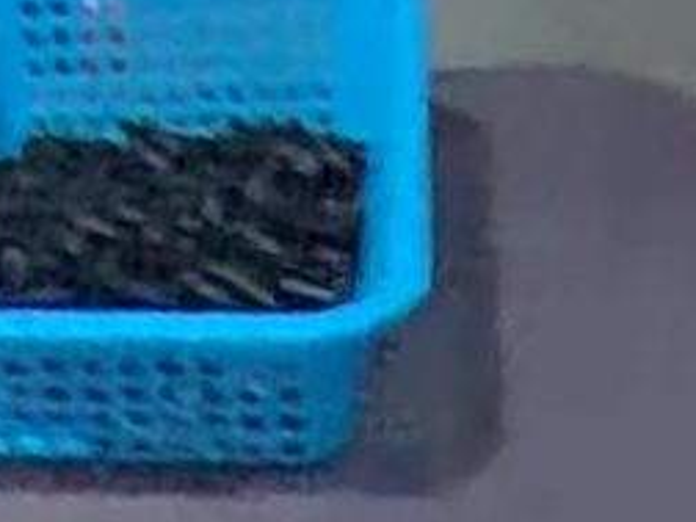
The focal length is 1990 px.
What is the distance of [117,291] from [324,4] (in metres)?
0.176

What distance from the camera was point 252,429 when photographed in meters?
0.688

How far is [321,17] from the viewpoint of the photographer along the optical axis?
85.2cm

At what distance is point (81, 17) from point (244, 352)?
0.298m

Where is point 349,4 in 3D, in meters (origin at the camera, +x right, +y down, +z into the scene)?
(0.001, -0.108, 0.845)

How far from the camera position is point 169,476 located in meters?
0.707

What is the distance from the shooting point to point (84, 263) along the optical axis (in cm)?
76.4

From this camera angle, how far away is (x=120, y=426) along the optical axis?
0.684m

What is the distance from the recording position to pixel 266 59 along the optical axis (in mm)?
879

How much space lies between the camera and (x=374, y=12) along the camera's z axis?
83.8 centimetres

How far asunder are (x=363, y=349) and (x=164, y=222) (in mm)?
154

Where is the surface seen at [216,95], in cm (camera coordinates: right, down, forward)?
(-5.8, -7.4, 88.6)

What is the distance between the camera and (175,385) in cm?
66.3

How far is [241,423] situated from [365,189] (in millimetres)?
157

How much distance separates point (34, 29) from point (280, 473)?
0.933ft

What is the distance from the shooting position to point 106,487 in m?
0.710

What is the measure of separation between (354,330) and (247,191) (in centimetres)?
18.4

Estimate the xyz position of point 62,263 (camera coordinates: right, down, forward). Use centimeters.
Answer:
(-11.1, 0.1, 76.9)
